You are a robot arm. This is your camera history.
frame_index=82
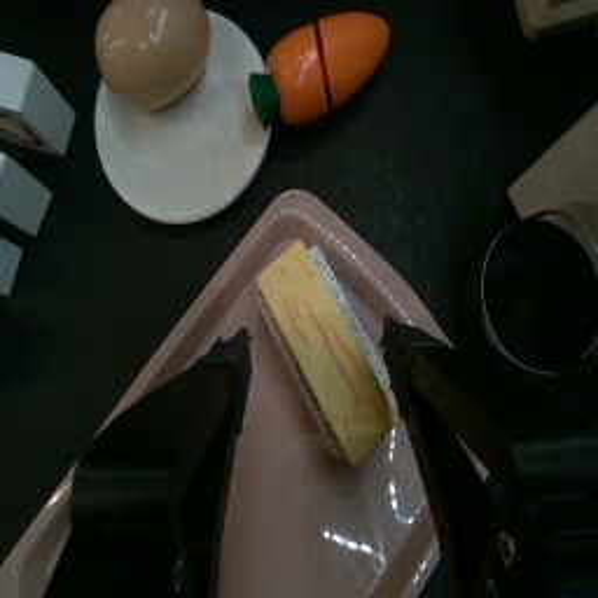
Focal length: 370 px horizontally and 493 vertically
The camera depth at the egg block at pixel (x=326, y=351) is six inches.
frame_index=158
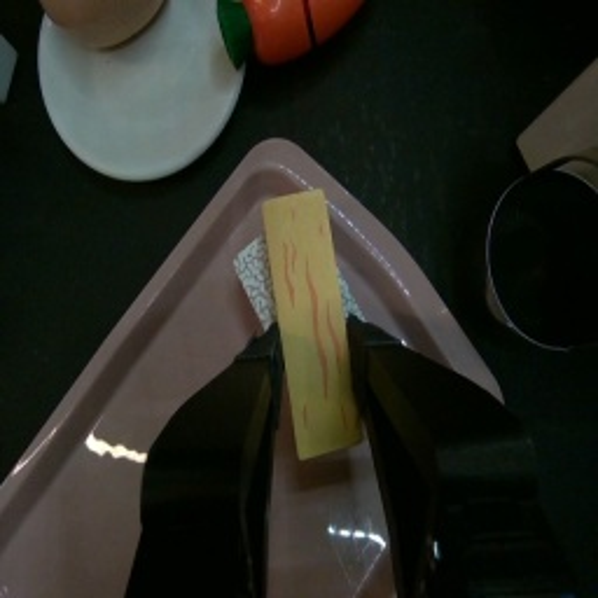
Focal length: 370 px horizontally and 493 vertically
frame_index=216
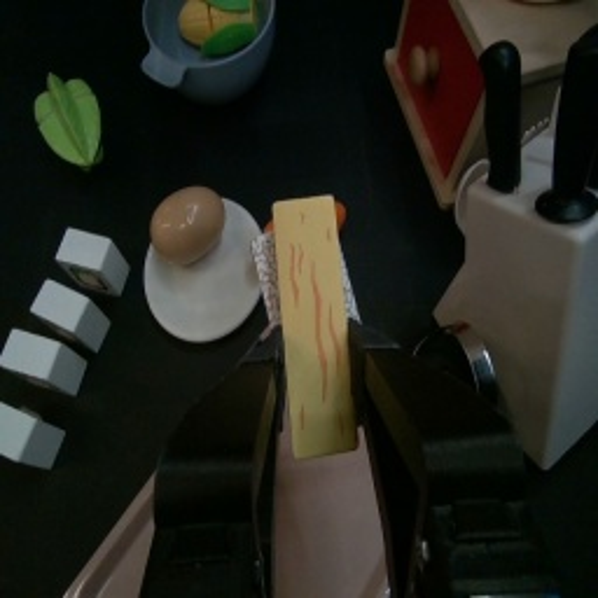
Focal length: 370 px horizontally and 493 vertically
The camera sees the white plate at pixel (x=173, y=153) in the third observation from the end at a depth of eight inches.
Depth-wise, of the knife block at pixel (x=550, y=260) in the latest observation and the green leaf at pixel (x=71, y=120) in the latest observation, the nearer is the knife block.
